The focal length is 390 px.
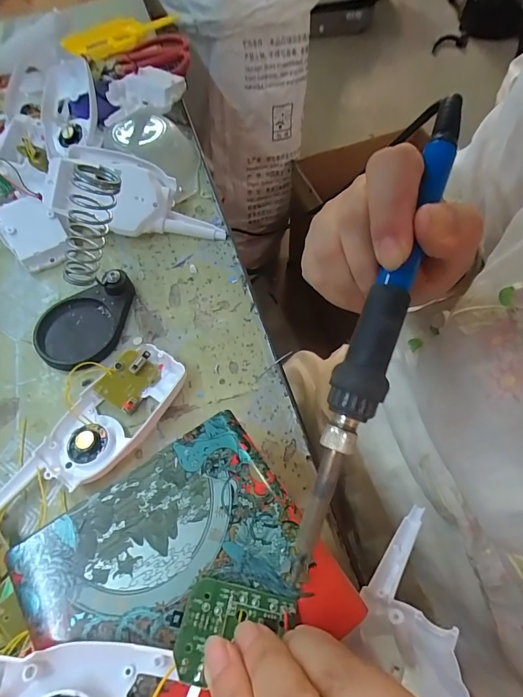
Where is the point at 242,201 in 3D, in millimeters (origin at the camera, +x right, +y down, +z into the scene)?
(-47, -356, 955)

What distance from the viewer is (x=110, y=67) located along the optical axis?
523 mm

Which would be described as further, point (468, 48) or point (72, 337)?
point (468, 48)

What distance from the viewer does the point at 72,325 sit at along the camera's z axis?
33.4 cm

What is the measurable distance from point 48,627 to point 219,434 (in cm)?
10.1

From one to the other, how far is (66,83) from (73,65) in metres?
0.020

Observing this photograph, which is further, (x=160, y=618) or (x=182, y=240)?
(x=182, y=240)

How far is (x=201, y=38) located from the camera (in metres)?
0.703

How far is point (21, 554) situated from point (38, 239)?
288 mm

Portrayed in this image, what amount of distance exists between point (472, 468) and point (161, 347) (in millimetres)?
235

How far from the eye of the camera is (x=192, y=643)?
5.63 inches

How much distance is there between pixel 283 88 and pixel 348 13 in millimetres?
1334

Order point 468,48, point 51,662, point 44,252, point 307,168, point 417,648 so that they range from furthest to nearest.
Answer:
point 468,48, point 307,168, point 44,252, point 417,648, point 51,662

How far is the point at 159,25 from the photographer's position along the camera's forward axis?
564 millimetres

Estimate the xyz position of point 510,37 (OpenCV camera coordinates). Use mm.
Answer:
(1152, -1441, 1824)

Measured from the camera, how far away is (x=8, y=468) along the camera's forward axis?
280 mm

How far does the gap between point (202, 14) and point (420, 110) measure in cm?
152.5

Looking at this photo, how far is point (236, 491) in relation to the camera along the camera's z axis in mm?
180

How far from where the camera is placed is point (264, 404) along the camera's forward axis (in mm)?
298

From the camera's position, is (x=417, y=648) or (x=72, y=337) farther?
(x=72, y=337)

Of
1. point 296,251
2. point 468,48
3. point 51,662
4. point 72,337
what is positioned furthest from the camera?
point 468,48

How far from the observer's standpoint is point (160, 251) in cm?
37.6

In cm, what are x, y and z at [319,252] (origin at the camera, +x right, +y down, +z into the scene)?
(2.5, -4.2, 17.4)
